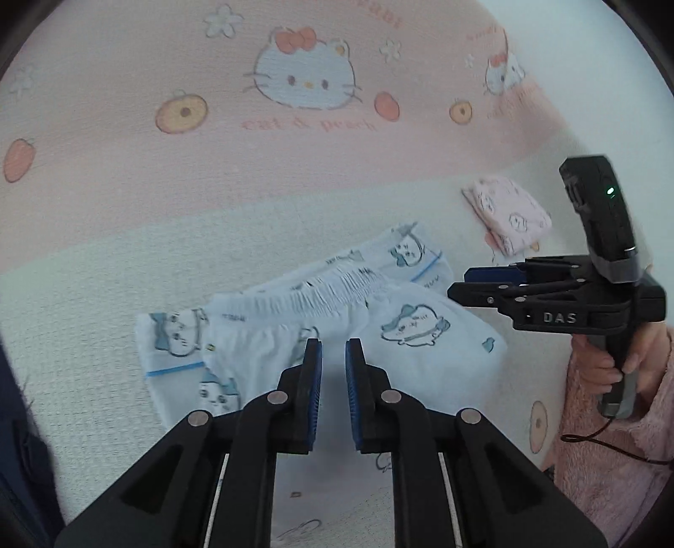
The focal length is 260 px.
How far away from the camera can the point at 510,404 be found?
7.06 inches

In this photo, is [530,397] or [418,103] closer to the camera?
[530,397]

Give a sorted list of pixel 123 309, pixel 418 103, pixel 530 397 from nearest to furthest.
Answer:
pixel 123 309, pixel 530 397, pixel 418 103

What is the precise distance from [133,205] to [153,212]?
0.03 meters

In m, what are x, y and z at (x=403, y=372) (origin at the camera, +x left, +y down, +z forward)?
(-0.037, 0.047, 0.124)

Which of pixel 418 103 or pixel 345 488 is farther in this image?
pixel 418 103

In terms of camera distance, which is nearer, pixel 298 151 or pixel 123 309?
pixel 123 309

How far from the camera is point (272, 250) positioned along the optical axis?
18.6cm

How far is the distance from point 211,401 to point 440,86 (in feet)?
1.98

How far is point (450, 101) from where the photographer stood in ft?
1.35

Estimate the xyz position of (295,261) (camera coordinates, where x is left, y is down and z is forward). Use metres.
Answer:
(0.025, -0.014, 0.187)

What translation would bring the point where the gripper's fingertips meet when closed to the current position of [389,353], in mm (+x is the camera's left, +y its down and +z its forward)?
(-32, 4, 1)

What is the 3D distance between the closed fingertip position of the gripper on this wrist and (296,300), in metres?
0.03

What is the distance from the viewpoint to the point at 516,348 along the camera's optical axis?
213 mm

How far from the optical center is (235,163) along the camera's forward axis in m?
0.22

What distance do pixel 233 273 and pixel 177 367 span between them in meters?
0.08

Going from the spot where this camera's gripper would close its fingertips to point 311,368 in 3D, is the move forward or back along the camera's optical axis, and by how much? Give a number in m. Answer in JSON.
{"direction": "back", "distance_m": 0.035}

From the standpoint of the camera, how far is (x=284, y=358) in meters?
0.13

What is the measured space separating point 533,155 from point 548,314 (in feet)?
1.96

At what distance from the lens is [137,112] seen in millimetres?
191

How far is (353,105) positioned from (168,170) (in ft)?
0.98

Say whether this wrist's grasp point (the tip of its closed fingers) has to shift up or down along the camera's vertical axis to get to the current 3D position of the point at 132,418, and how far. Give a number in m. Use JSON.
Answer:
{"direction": "down", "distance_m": 0.044}

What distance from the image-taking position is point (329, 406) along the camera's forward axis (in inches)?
4.68

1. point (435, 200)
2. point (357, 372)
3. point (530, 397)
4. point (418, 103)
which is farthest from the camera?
point (418, 103)

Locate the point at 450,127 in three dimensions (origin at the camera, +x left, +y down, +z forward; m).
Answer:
(-0.250, -0.319, 0.433)

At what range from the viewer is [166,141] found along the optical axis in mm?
208

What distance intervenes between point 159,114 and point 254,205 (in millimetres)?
189
